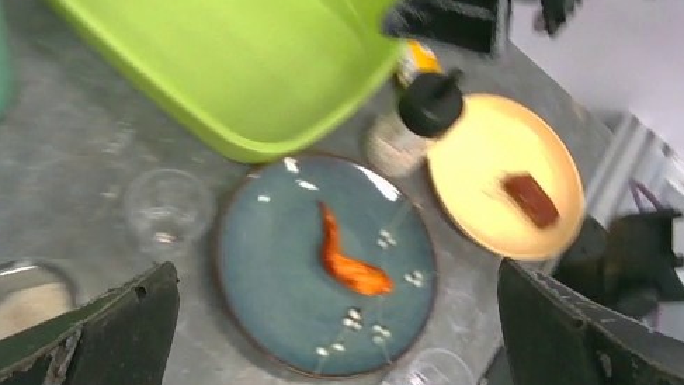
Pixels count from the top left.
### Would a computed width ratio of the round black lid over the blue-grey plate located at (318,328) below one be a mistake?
no

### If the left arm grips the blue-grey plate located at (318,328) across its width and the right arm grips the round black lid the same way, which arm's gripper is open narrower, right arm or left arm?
right arm

